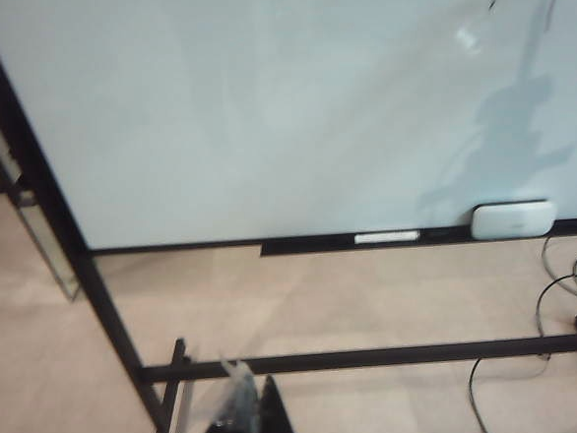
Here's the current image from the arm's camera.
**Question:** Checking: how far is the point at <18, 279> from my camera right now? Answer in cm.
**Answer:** 179.9 centimetres

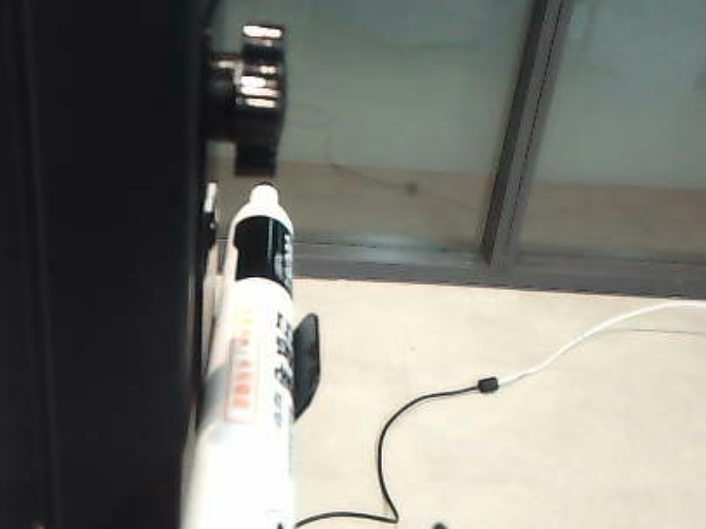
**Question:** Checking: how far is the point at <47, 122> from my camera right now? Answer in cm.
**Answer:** 9.5 centimetres

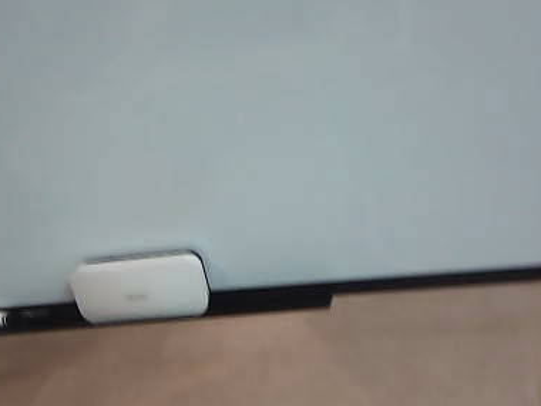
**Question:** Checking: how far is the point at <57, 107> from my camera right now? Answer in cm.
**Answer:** 55.6 centimetres

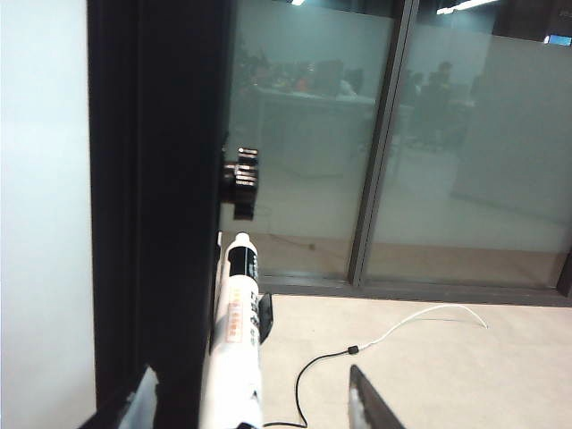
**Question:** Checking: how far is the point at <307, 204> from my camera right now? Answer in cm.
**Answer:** 174.6 centimetres

